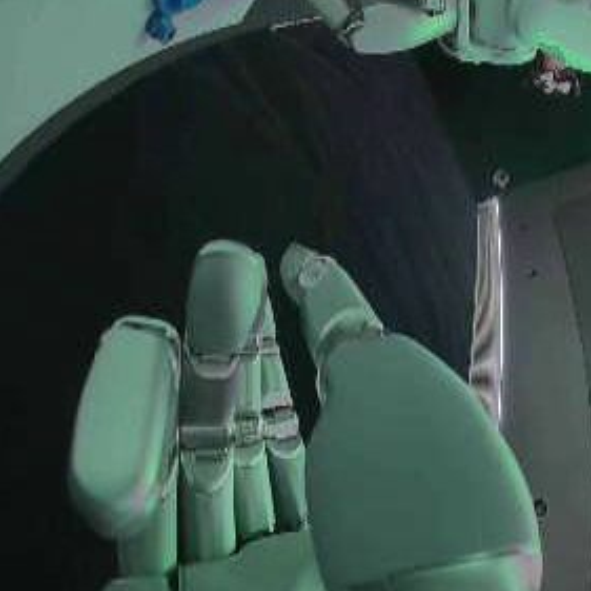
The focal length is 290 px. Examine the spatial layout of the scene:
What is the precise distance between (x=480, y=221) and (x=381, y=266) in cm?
189.1

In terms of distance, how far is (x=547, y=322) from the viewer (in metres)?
1.36

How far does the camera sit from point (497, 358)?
1542 mm

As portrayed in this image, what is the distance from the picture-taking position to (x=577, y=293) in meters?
1.26

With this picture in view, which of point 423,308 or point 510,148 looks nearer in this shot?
point 423,308

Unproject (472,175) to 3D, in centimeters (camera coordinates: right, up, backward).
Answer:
(161.5, 97.3, -229.9)

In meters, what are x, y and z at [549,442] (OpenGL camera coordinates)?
(1.355, -0.569, -1.024)

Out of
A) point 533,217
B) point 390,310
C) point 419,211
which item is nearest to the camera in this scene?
point 390,310

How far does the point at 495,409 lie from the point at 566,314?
0.70 metres

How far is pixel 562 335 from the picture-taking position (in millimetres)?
1239

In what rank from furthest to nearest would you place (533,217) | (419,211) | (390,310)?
(533,217) > (419,211) > (390,310)

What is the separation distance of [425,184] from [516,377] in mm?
1096

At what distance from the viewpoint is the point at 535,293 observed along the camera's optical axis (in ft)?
5.01

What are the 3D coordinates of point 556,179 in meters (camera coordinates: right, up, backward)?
(2.217, 0.943, -1.788)

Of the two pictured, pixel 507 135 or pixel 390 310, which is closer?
pixel 390 310

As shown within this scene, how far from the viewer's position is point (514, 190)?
6.941 ft

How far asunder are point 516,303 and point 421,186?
997 millimetres

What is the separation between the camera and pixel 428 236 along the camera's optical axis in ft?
4.65

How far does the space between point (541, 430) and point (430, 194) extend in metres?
1.26

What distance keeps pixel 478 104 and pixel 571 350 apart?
1.77 meters

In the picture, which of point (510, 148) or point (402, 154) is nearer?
point (402, 154)

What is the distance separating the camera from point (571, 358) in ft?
3.71

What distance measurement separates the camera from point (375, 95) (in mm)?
1243
